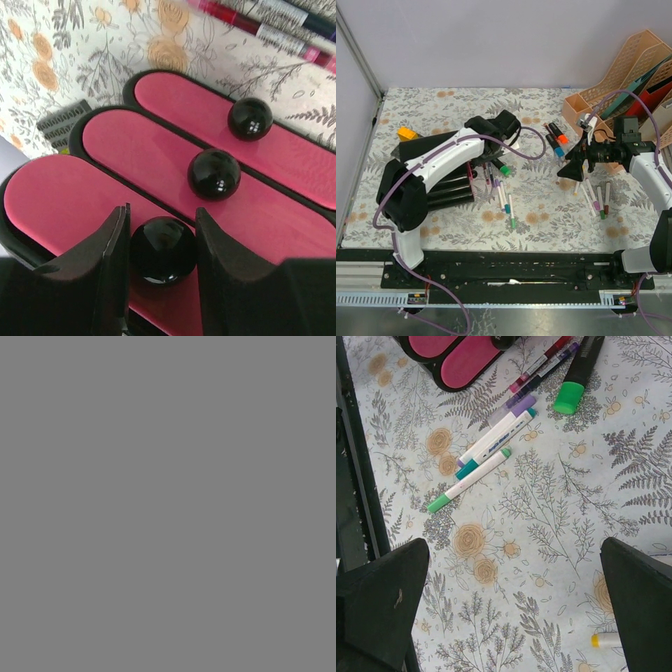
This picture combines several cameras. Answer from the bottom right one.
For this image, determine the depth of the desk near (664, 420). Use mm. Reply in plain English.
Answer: Along the camera's viewing axis, the desk near (664, 420) is 303 mm out.
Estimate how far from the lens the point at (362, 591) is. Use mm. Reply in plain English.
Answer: Relative to the camera, the point at (362, 591) sits at a depth of 88 mm.
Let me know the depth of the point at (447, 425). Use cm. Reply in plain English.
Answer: The camera sees the point at (447, 425) at a depth of 41.6 cm.
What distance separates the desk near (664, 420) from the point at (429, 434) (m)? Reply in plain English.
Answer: From the desk near (664, 420) to the point at (429, 434) it is 0.295 m.
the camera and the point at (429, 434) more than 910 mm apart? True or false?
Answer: False.
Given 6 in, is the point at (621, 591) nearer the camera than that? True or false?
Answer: True.
